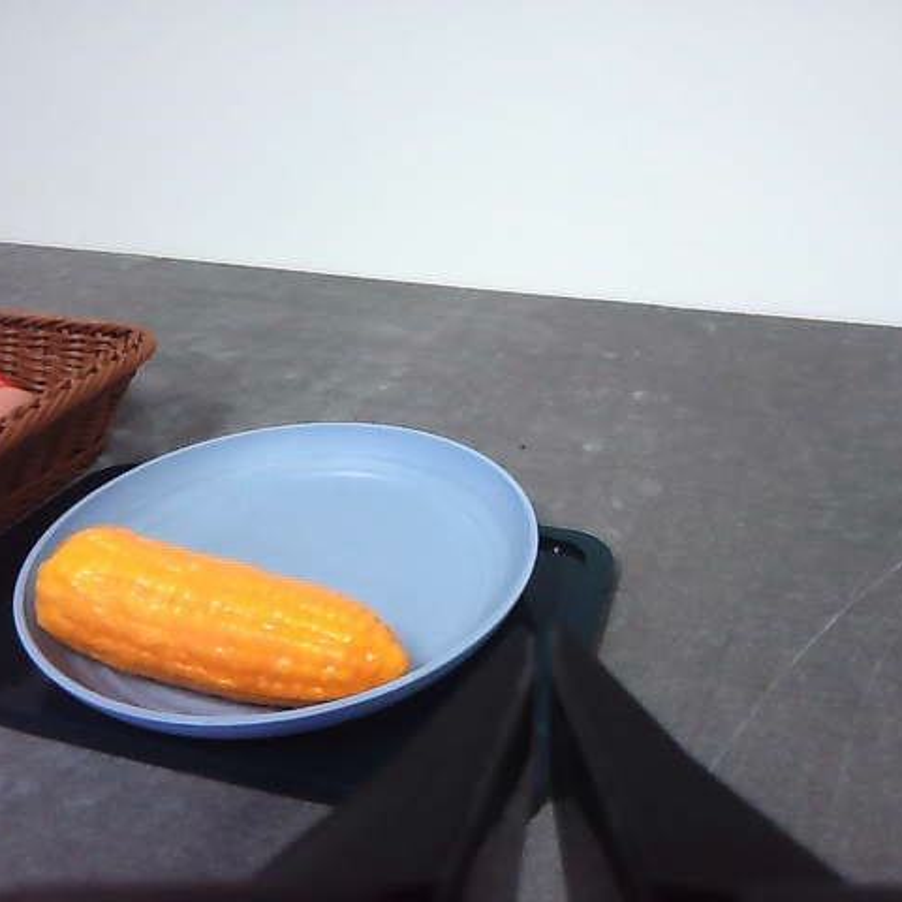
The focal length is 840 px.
1. Does the width of the corn at pixel x=166, y=611 exceed 30 mm? Return JSON.
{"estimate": true}
2. Could you check if the plate at pixel x=391, y=515 is to the left or right of the corn at pixel x=166, y=611 in this image? Return JSON.
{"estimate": "right"}
